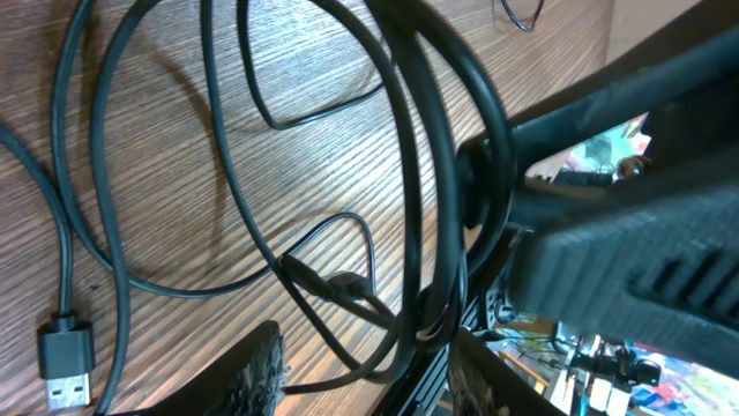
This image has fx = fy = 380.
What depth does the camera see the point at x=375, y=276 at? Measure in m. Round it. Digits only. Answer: 0.27
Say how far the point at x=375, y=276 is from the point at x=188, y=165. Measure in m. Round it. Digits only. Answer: 0.16
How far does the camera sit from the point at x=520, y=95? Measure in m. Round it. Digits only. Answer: 0.42
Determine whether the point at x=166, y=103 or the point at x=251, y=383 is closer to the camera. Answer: point at x=251, y=383
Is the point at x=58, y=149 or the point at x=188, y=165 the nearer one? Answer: point at x=58, y=149
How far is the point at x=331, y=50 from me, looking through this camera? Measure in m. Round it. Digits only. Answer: 0.20
